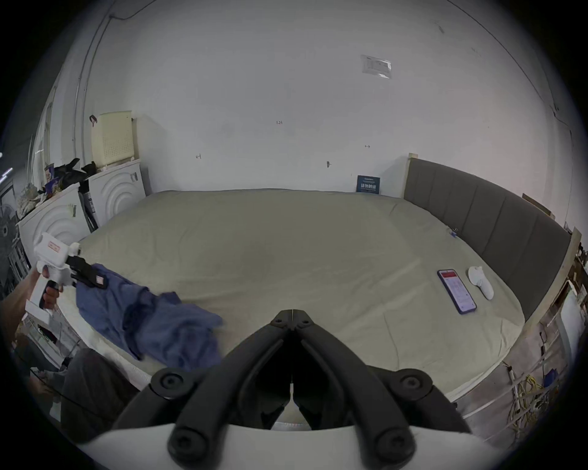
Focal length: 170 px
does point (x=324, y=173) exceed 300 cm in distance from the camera No
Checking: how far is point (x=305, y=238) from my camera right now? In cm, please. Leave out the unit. 59
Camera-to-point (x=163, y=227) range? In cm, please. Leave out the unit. 64
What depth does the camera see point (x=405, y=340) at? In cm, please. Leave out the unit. 26
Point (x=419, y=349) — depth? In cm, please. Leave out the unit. 23
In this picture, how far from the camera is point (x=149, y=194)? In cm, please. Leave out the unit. 130
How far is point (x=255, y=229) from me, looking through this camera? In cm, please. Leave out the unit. 63
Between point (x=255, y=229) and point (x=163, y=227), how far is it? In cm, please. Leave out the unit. 44
